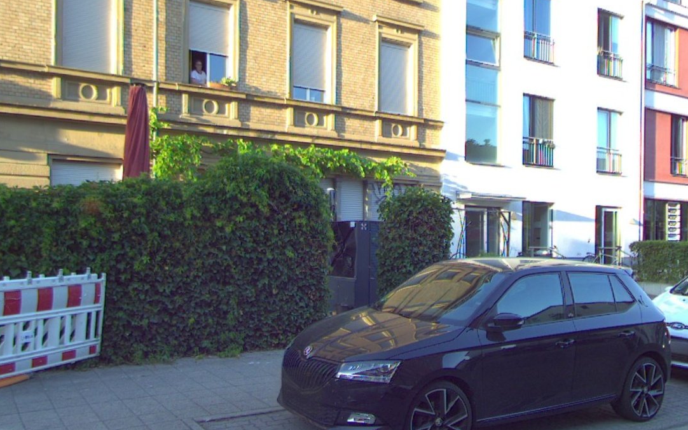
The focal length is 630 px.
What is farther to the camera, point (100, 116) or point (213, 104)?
point (213, 104)

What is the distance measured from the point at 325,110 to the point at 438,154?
4167 millimetres

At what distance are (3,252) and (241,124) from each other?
9386 millimetres

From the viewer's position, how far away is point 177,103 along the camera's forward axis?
15.3m

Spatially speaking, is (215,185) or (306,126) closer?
(215,185)

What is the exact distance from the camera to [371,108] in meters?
18.2

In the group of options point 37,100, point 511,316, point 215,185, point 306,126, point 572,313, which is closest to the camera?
point 511,316

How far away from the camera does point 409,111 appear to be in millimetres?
18943

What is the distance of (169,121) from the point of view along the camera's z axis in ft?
49.3

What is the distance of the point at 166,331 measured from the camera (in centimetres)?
804

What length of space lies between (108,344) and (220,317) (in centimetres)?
148

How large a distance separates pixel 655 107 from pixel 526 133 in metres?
7.62

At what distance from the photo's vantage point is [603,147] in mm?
24086

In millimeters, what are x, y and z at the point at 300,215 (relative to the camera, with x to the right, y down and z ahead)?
(-635, 15, 8998)

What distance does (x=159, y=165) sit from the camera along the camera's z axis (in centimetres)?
1433

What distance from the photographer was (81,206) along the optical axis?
7491 millimetres

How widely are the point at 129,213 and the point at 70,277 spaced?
1.09m

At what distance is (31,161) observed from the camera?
44.4 feet

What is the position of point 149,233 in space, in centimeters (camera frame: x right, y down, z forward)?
(-247, 22, 790)

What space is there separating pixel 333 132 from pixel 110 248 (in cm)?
1044

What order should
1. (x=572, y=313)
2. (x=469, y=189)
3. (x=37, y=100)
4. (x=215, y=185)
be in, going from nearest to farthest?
(x=572, y=313), (x=215, y=185), (x=37, y=100), (x=469, y=189)

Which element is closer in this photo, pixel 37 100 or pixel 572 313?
pixel 572 313

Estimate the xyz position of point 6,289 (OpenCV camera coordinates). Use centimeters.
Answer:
(-349, 74, 637)
